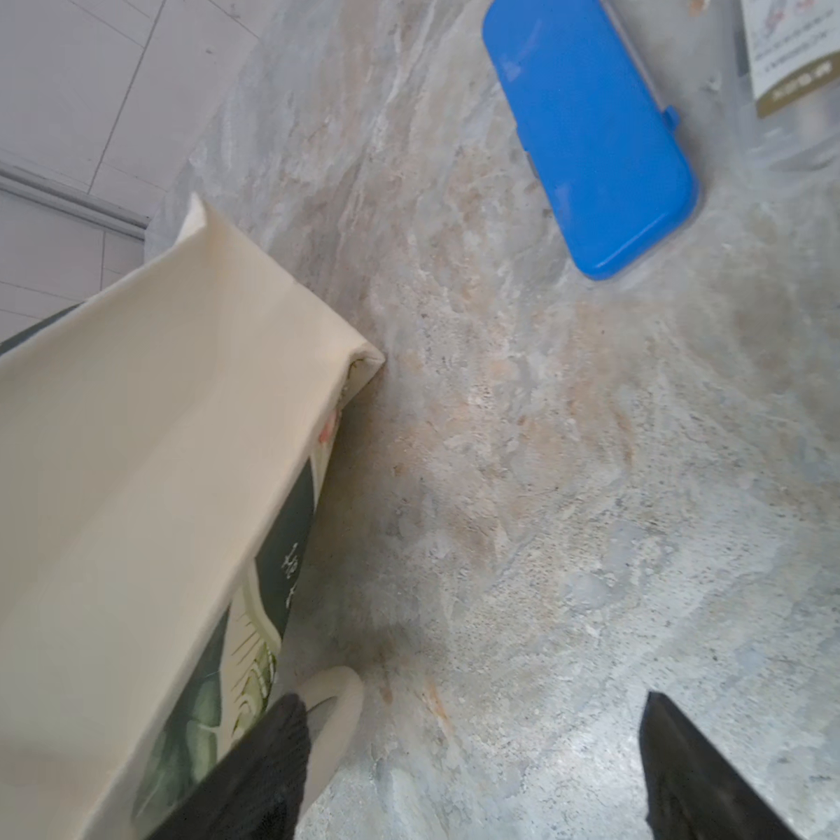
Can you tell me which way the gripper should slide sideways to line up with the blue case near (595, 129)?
right
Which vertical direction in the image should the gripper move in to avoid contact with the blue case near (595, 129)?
down
